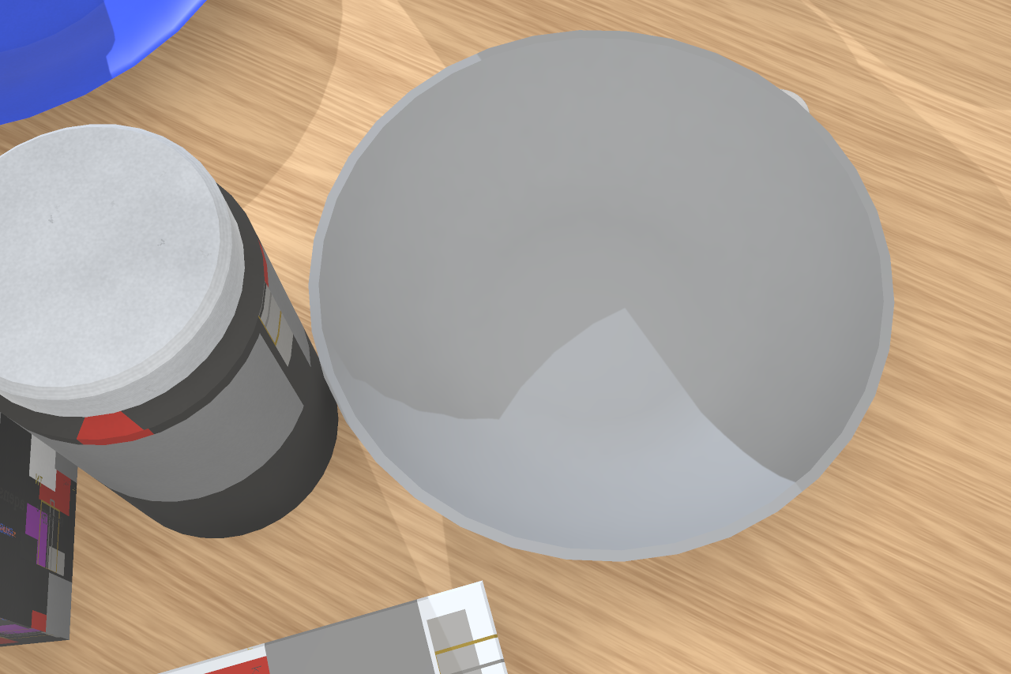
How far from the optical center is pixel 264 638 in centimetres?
32.7

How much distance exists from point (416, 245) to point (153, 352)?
145 millimetres

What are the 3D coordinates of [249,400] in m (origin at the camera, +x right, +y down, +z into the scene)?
(-0.059, 0.015, 0.261)

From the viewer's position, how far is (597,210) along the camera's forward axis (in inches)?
14.64

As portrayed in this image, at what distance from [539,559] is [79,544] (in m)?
0.138

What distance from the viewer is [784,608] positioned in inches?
12.87

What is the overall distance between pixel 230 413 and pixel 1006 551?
0.226 metres

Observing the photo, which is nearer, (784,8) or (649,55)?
(649,55)

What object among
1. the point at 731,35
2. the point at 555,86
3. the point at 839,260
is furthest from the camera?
the point at 731,35

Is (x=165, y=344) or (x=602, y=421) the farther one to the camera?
(x=602, y=421)

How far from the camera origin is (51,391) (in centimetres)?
22.2

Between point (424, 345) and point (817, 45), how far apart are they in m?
0.177

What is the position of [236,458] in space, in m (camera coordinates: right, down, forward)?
(-0.066, 0.030, 0.278)

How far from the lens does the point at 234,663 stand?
28.9 centimetres

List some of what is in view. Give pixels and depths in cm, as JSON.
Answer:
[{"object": "bowl", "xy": [601, 295], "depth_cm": 36.0}]

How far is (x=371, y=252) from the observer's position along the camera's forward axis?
349mm

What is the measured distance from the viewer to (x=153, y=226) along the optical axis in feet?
0.769

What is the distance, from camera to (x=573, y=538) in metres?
0.307
